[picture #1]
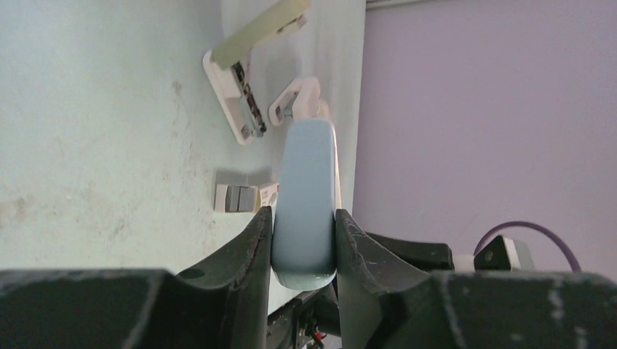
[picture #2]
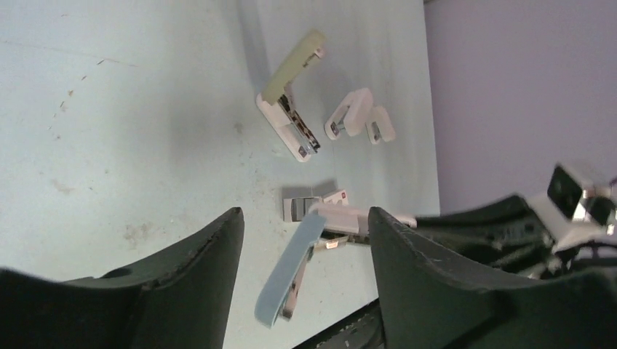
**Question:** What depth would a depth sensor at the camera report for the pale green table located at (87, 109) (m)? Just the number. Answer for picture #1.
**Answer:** 0.203

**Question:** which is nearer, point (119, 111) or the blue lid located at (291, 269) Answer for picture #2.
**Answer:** blue lid located at (291, 269)

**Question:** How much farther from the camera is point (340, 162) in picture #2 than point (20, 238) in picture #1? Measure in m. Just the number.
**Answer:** 0.309

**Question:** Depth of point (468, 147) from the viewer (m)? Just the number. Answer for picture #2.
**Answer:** 0.814

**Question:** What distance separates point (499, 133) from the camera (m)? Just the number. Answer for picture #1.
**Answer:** 0.761

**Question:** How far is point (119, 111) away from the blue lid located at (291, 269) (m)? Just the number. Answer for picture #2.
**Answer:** 0.190

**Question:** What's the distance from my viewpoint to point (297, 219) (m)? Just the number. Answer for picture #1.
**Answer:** 0.133

